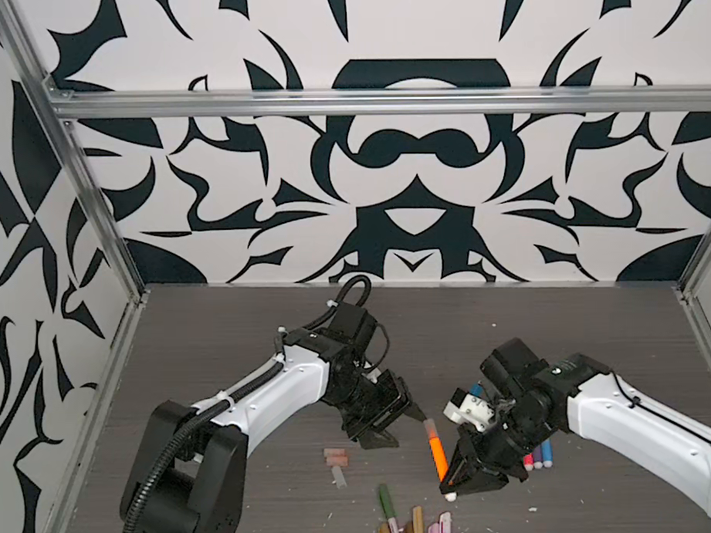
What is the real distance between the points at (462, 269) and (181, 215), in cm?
57.7
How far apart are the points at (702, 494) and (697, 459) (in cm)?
3.0
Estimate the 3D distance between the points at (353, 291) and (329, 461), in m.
0.310
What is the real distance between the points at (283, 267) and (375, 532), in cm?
60.4
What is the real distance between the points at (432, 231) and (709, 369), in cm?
59.5
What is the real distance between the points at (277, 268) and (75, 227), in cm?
38.0
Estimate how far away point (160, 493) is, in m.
0.518
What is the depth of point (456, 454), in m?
0.782
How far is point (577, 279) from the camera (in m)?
1.271
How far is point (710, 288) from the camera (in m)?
1.232
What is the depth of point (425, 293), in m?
1.231
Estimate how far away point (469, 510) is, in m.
0.920
